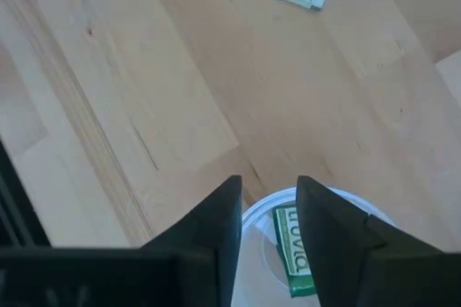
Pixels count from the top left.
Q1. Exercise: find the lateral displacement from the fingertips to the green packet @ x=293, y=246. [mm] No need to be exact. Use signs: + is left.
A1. -23

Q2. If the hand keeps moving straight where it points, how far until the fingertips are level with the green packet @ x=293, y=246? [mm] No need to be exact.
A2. 56

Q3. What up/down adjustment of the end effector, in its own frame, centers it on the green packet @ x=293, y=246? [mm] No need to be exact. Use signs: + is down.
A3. 71

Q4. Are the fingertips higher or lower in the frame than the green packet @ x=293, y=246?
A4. higher

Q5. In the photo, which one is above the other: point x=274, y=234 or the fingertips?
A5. the fingertips

